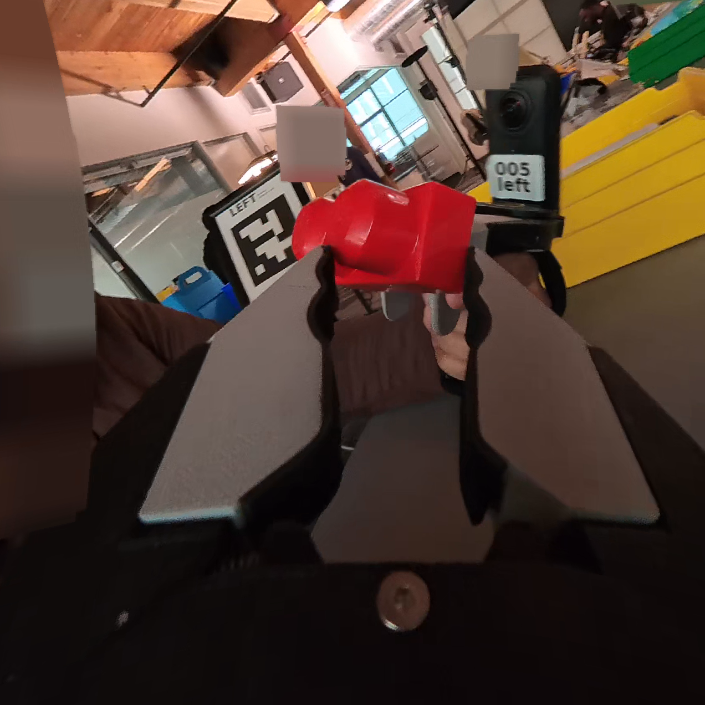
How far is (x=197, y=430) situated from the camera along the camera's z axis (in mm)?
80

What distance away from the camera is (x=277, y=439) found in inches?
3.02

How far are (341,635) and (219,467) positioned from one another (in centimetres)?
3.2

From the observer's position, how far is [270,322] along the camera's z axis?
102mm

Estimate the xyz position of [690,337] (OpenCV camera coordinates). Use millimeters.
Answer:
(213, -11, 260)

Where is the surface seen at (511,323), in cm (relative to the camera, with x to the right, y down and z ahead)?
(3.6, -0.7, 9.6)

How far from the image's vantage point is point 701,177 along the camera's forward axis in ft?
0.998

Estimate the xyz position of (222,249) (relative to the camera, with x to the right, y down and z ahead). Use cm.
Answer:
(-28.3, -24.1, 100.5)

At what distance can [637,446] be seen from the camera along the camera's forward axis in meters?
0.070

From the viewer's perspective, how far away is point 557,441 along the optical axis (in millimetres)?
72

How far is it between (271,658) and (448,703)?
0.70 inches

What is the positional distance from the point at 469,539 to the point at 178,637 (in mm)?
232

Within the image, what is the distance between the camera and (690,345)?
25.5 cm

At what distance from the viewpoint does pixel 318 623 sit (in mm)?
53

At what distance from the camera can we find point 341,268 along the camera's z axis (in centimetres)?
14.6

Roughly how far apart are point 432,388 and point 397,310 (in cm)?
16.7
